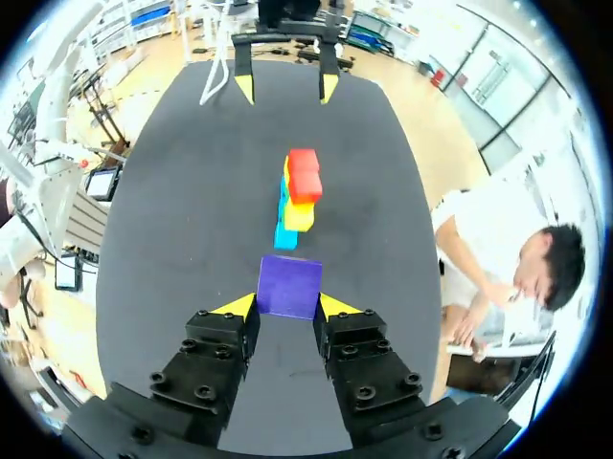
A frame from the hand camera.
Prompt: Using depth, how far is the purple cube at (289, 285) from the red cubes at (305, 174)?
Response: Looks like 0.16 m.

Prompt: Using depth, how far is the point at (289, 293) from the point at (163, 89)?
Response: Looks like 2.30 m.

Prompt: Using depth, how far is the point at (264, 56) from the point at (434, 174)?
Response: Looks like 2.32 m.

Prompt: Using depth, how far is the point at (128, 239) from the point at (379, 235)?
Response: Looks like 0.45 m.

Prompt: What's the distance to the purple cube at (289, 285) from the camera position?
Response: It's roughly 0.09 m from the lens.

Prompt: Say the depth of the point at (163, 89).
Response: The point at (163, 89) sits about 1.39 m away.

